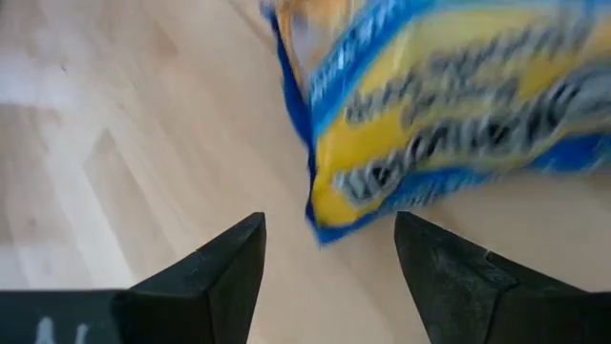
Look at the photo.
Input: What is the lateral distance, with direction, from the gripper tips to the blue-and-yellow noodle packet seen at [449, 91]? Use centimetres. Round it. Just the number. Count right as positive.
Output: 3
